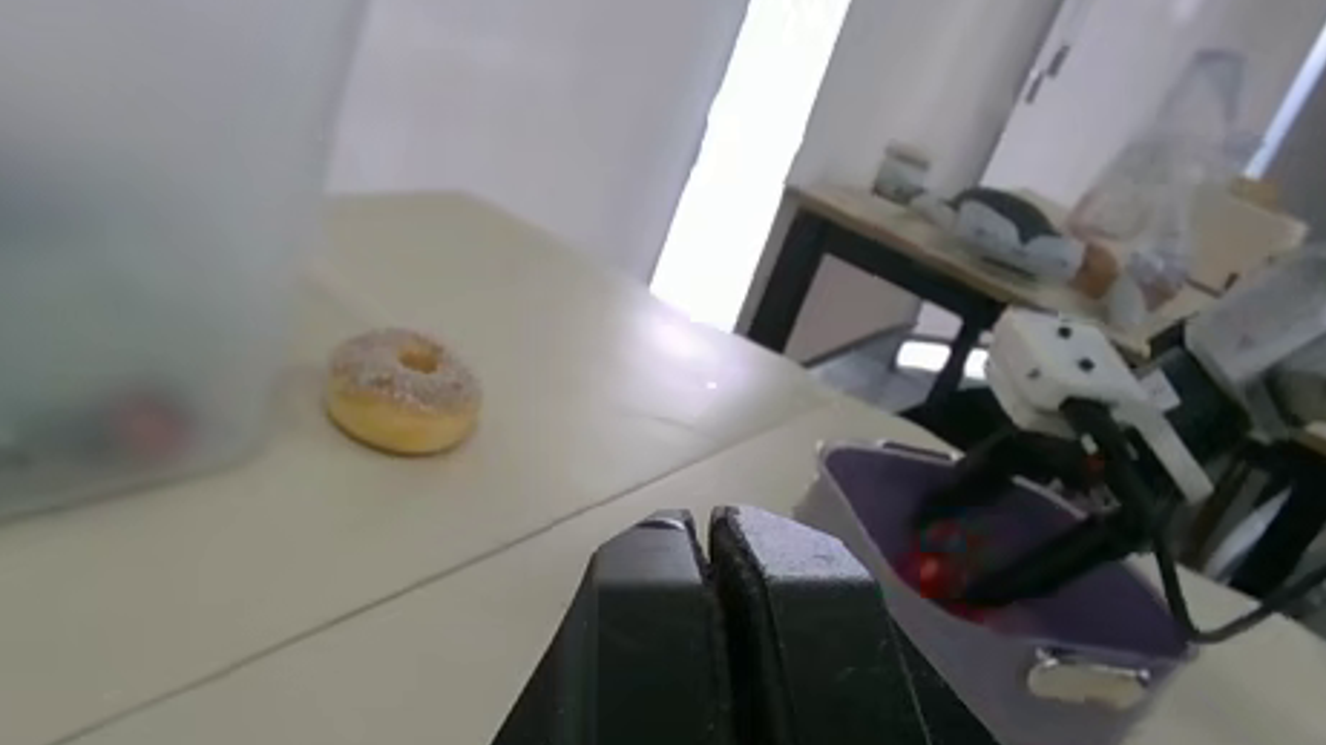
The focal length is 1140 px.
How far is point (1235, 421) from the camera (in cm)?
43.6
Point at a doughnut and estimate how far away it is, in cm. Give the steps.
Location: (404, 395)
Edges: (326, 391), (478, 391)
Size in pixels = 478 - 326 = 152 px
Real size: about 7.3 cm
Depth = focal length * real size / size in pixels = 1140 * 7.3 / 152 = 54.8 cm
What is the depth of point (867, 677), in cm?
6.8
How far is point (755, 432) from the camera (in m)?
0.700
